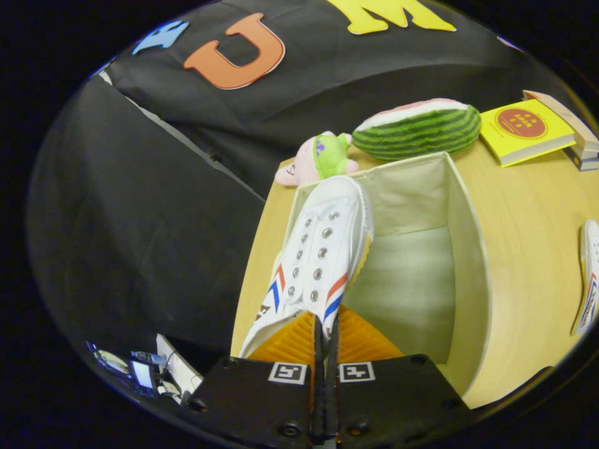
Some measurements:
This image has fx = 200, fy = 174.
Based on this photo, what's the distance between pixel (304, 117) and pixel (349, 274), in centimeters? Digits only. 60.0
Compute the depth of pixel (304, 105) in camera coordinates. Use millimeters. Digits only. 508
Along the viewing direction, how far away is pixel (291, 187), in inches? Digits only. 23.2
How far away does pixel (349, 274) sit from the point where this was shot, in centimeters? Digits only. 12.2
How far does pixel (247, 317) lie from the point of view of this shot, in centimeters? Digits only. 41.5
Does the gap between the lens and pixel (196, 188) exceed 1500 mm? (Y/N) N
